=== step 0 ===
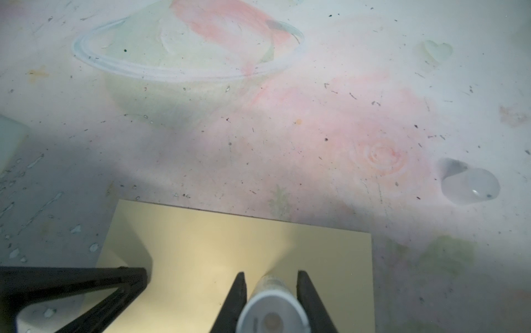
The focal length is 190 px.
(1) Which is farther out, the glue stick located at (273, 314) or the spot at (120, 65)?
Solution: the spot at (120, 65)
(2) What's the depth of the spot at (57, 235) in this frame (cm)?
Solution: 15.8 cm
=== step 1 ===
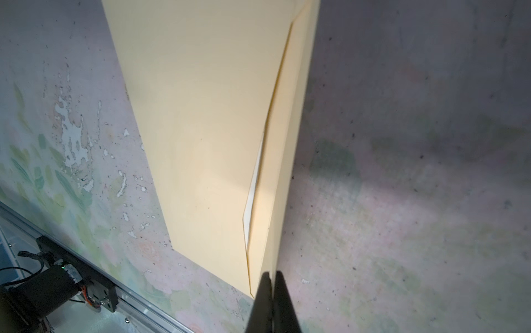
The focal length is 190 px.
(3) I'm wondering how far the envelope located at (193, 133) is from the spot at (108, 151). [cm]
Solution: 12.8 cm
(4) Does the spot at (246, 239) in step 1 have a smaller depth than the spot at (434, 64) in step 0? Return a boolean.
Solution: true
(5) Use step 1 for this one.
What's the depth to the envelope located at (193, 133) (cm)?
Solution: 15.2 cm
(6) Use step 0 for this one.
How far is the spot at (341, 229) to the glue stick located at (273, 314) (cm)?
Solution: 10.9 cm
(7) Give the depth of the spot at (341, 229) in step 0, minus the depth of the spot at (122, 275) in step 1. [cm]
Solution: -13.6 cm
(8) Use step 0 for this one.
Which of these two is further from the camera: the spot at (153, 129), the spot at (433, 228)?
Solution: the spot at (153, 129)
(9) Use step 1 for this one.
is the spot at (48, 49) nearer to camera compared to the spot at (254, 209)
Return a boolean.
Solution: false
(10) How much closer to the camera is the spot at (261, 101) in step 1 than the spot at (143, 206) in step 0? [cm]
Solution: 4.2 cm
